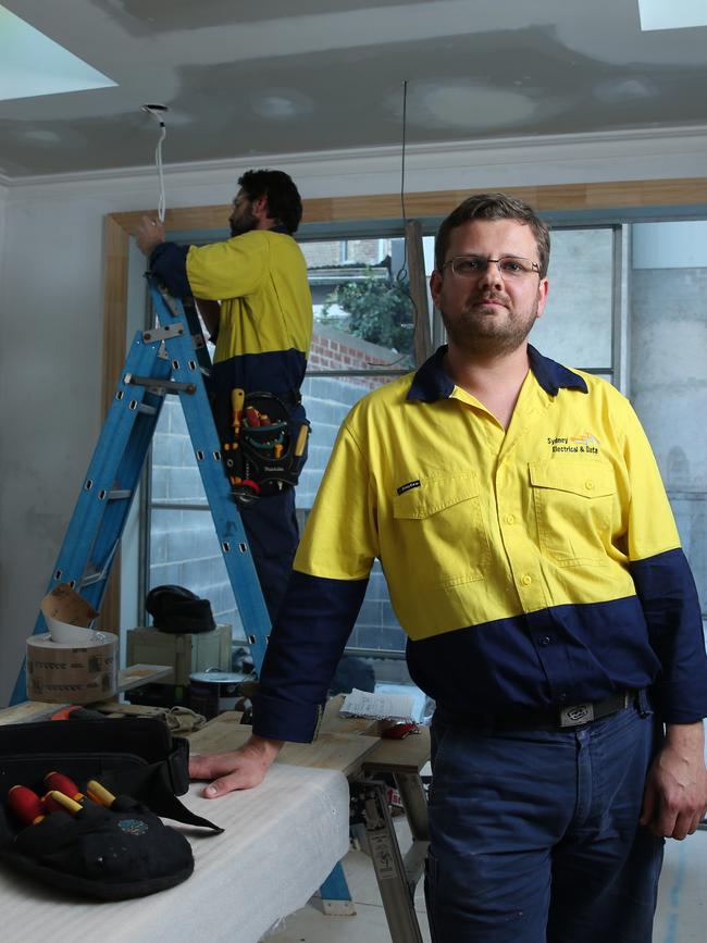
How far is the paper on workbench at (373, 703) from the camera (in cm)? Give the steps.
Opposite edges: (343, 702), (413, 708)
Actual size ≈ 16.1 cm
Apparent size = sqrt((413 - 343)^2 + (708 - 702)^2) = 70 px
Focal length ≈ 950 px
Depth = focal length * actual size / apparent size = 950 * 16.1 / 70 = 218.5 cm
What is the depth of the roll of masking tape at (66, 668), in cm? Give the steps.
Opposite edges: (25, 668), (118, 668)
Actual size ≈ 22.7 cm
Apparent size = 118 - 25 = 93 px
Depth = focal length * actual size / apparent size = 950 * 22.7 / 93 = 231.9 cm
